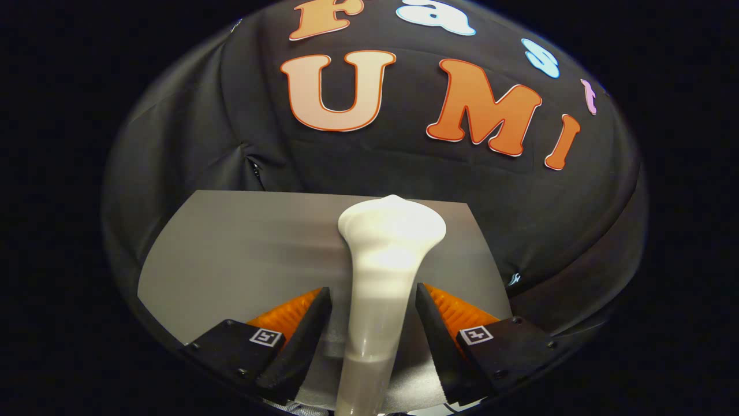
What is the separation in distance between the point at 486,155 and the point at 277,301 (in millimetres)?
705

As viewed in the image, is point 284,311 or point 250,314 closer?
point 284,311

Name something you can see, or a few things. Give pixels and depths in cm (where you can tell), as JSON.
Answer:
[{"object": "plain grey table", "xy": [231, 254], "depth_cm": 18.6}, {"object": "garment steamer", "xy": [384, 271]}]

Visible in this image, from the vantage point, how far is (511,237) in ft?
2.42

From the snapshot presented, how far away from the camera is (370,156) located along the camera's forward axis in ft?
1.98

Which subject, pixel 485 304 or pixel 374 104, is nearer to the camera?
pixel 485 304

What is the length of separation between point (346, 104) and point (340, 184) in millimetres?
342

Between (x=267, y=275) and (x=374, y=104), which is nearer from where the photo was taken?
(x=267, y=275)

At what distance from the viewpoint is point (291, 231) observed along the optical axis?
0.738 ft

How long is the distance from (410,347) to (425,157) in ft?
1.95

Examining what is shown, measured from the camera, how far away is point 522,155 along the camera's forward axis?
50.1cm

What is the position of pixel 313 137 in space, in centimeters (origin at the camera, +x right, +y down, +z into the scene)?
(-20.5, -30.0, 56.3)

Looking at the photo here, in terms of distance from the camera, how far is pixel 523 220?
67.6cm

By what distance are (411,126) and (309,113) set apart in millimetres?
322

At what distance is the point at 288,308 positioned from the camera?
0.11 m

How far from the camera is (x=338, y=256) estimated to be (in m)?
0.20

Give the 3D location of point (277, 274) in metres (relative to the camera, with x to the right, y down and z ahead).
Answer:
(-0.104, 0.073, 0.177)

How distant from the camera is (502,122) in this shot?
431mm
